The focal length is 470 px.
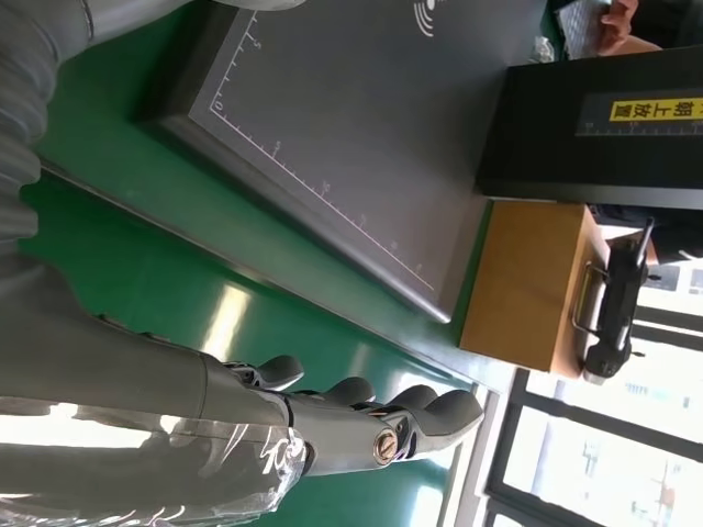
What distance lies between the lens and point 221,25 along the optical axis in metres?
0.255

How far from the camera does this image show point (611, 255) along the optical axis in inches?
24.51

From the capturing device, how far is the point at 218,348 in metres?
0.329

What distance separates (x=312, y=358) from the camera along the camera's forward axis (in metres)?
0.409

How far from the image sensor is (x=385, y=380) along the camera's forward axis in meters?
0.504

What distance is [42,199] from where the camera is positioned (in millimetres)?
233

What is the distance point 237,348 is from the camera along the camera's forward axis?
0.343 m

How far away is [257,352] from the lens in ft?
1.178
